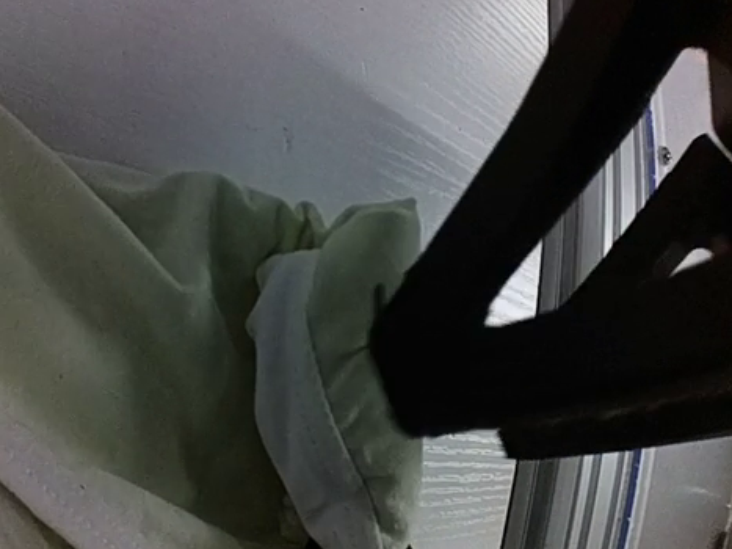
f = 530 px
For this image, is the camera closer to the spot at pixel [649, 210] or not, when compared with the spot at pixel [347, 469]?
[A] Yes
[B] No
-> B
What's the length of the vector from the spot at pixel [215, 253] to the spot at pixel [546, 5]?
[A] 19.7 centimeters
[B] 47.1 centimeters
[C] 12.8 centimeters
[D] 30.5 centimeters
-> A
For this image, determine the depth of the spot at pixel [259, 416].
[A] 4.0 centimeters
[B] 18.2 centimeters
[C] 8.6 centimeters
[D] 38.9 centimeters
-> C
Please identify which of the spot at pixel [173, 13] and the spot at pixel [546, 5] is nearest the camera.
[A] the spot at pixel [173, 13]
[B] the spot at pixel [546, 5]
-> A
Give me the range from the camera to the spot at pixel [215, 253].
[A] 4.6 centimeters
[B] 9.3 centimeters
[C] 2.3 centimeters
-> B
